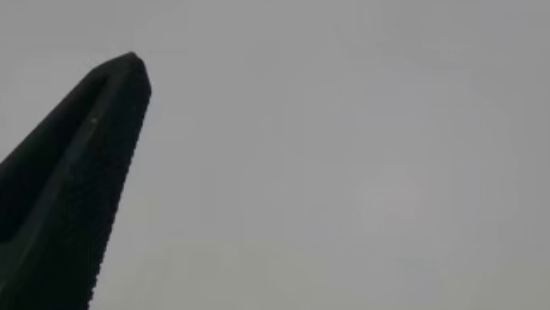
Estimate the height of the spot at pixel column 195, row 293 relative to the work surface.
about 0.0 cm
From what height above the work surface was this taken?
about 22.6 cm
